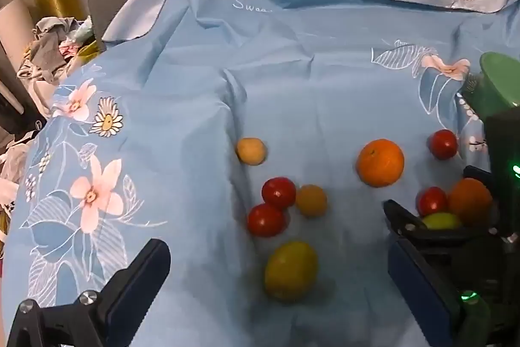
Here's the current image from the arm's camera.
<question>I'd like the distance from the camera to the red cherry tomato near [277, 189].</question>
<answer>208 mm</answer>
<question>How far away from the viewer does the blue flowered cloth sit?</question>
<answer>351 mm</answer>
<question>Can I get the width of the red cherry tomato near [277, 189]?</question>
<answer>27 mm</answer>
